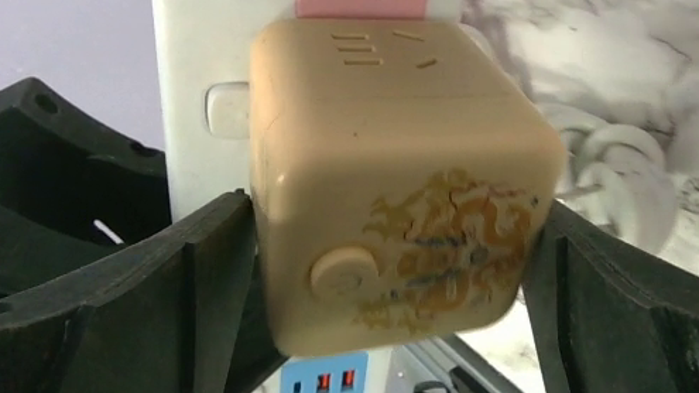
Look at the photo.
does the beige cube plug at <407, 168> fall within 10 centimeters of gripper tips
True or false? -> true
